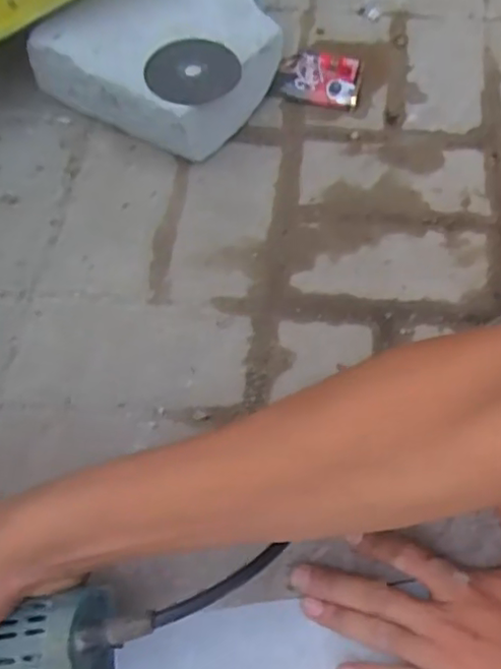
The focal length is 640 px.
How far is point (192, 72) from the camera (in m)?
0.606
